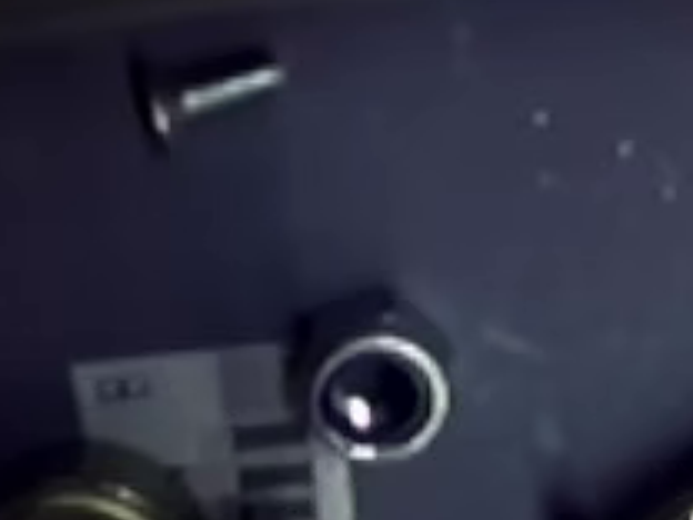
How far from pixel (461, 188) is pixel (598, 15)? Give it in mm. Roughly is fine. Leave out the unit. 28
Give me the depth of pixel (621, 311). Give it in mm. Roughly is fine. Leave out the unit. 169
How much distance separates the camera from pixel (208, 65)? Give it in mm. Roughly is fine. Leave out the unit. 151
What's the range from the camera to pixel (184, 381)? Give it in mm. Roughly is fine. Leave out the unit. 170
How far is pixel (621, 311) to pixel (114, 325)? Give it in mm. Roughly is fine. Leave out the unit. 67
How far are pixel (184, 381) and pixel (208, 65) from each other? Give it in mm. Roughly is fine. Leave out the unit. 44
Are the camera and pixel (148, 208) separated by more than 100 mm? yes
In this picture, how far from the camera is pixel (461, 188)? Give it in mm. Roughly is fine. Leave out the unit. 162
